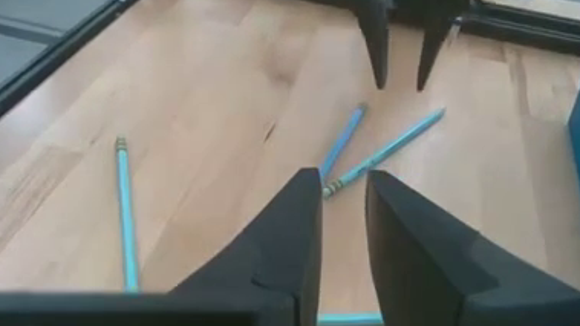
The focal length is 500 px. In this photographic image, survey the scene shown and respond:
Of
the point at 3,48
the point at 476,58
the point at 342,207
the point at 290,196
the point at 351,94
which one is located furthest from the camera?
the point at 3,48

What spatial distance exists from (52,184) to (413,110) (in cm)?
33.9

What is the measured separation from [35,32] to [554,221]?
2.31m

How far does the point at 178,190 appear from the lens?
395 millimetres

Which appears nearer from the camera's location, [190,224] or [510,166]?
[190,224]

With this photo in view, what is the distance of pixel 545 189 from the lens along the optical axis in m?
0.43

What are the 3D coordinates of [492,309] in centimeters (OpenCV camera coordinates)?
(2.2, 1.6, 5.4)

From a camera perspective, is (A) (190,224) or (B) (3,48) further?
(B) (3,48)

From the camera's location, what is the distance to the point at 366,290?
345 millimetres

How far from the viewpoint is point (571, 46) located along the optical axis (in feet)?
2.03

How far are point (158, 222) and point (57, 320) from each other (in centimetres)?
34.5

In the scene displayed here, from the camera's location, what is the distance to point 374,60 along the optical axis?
0.40m

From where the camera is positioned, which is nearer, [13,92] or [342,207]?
[342,207]

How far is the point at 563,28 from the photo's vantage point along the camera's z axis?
647 mm

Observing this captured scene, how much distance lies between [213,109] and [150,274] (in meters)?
0.19

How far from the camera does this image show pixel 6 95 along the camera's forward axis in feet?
1.48

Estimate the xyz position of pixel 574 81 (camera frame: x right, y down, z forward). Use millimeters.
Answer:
(342, -97, 576)

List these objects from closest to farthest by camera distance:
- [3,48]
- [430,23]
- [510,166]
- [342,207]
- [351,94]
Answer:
[430,23]
[342,207]
[510,166]
[351,94]
[3,48]

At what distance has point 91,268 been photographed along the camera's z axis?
33.7cm

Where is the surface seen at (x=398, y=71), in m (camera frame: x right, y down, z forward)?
(0.124, -0.105, 0.555)

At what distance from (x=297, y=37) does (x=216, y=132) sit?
20.4cm

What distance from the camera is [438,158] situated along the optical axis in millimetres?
453

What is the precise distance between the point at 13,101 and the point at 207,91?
0.582 ft
